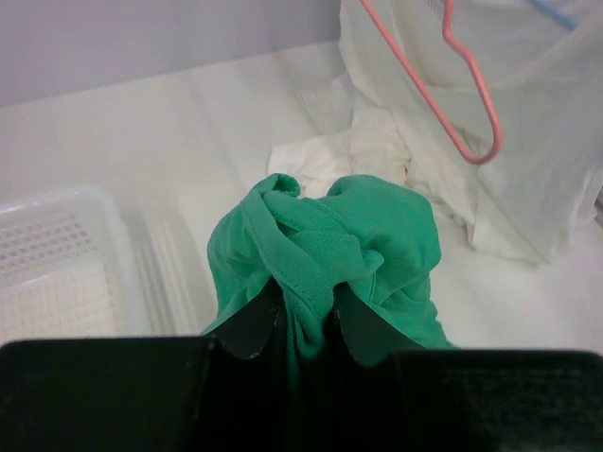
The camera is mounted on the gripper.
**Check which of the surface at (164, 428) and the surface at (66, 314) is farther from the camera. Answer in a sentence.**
That's the surface at (66, 314).

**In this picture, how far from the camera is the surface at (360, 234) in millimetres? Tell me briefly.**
Roughly 132 mm from the viewpoint.

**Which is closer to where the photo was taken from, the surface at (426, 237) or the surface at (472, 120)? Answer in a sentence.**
The surface at (426, 237) is closer.

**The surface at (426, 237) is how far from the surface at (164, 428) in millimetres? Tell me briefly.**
Estimated: 130 mm.

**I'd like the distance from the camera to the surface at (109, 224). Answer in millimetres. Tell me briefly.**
Roughly 378 mm.

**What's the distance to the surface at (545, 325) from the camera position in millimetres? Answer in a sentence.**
That's 461 mm.

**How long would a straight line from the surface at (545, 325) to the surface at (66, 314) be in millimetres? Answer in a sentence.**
My estimate is 585 mm.

